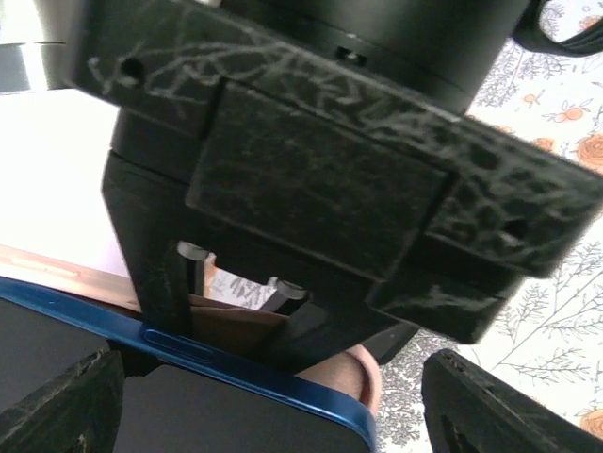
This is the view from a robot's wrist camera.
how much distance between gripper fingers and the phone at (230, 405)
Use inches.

0.5

